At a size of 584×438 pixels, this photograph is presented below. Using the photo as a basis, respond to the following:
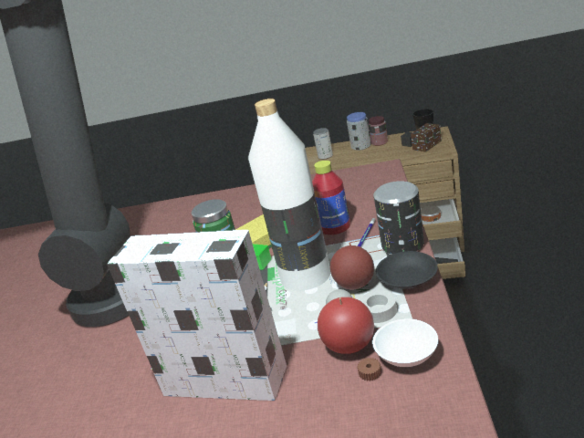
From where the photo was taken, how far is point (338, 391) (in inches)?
28.96

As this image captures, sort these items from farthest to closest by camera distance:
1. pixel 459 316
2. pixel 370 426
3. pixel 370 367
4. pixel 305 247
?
1. pixel 459 316
2. pixel 305 247
3. pixel 370 367
4. pixel 370 426

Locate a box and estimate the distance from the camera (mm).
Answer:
[202, 314], 695 mm

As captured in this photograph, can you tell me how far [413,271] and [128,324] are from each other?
0.484 m

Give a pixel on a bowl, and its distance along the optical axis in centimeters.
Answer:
(406,269), 92.9 centimeters

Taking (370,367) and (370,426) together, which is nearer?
(370,426)

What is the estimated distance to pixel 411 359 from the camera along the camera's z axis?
75.4 cm

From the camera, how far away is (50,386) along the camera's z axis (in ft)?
2.834

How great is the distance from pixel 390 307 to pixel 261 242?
0.323 meters

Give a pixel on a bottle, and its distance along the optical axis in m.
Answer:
(330,199), 1.046 m

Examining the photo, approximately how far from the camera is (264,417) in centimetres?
72.4

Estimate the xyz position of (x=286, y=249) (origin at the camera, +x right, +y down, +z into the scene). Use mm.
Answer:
(-8, 49, 908)

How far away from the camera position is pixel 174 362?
2.470ft

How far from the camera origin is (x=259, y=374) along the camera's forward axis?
0.726m

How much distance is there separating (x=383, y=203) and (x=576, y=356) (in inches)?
50.28

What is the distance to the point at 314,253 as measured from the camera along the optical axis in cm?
91.8

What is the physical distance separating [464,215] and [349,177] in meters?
1.591

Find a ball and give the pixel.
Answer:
[351,267]

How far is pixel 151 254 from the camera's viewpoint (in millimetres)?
688

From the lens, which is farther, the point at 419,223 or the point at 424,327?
the point at 419,223

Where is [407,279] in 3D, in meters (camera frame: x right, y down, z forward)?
(0.183, 0.096, 0.905)
